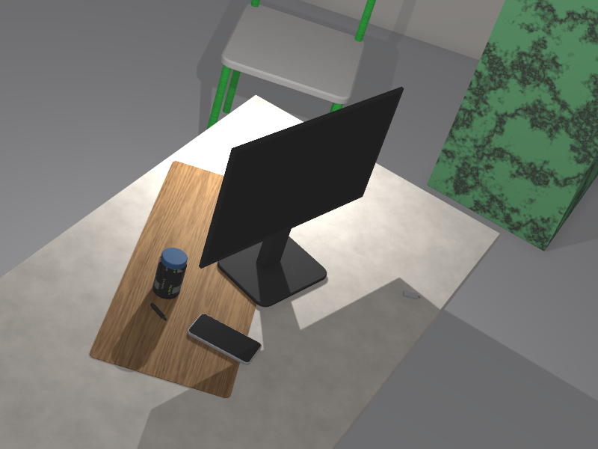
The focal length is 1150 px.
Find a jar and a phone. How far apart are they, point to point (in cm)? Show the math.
Jar: at (170, 273), depth ≈ 239.8 cm
Phone: at (224, 339), depth ≈ 239.8 cm
Gap in the image plane ≈ 17.9 cm
Depth gap = 239.8 − 239.8 = 0.0 cm
Straight-line distance = √(gap in the image plane² + depth gap²) = √(17.9² + 0.0²) = 17.9 cm
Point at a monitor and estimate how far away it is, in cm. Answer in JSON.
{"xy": [292, 195], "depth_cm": 244.8}
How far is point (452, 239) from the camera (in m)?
2.877
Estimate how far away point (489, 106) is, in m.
3.964
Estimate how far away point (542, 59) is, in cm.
378.5
